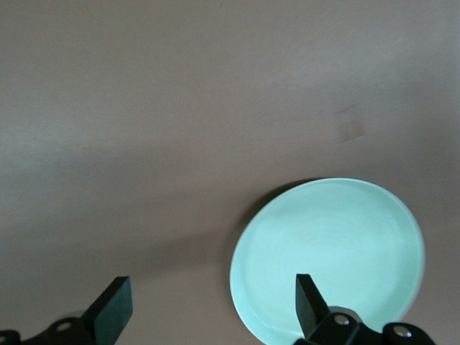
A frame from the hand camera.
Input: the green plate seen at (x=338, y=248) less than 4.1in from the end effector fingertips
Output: No
